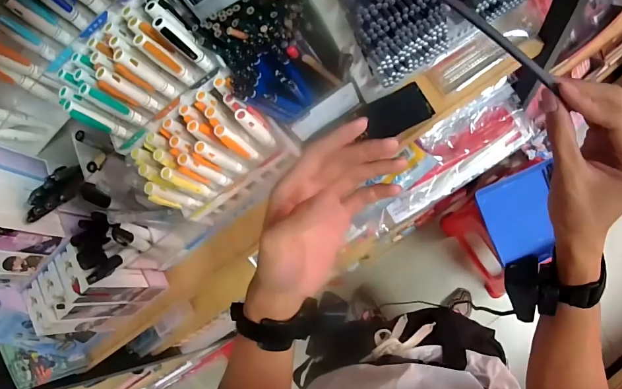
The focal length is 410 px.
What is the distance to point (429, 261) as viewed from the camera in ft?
4.676

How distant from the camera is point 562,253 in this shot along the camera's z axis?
0.863 feet

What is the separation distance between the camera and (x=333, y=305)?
383mm

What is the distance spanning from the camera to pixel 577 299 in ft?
0.893

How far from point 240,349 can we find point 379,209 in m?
0.364

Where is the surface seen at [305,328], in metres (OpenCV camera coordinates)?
(-0.006, 0.131, 0.383)

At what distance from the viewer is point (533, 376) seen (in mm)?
347

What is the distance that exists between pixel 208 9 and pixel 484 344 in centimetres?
55.3

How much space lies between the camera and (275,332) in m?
0.368

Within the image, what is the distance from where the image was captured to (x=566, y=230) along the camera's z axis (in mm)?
250

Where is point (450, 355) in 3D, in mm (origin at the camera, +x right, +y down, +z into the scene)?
(181, 210, 480)

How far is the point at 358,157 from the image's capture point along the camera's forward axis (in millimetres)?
318

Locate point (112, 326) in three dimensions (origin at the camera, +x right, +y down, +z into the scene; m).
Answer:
(-0.285, 0.183, 0.509)

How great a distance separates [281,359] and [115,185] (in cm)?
26.3

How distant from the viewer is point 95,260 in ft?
1.295
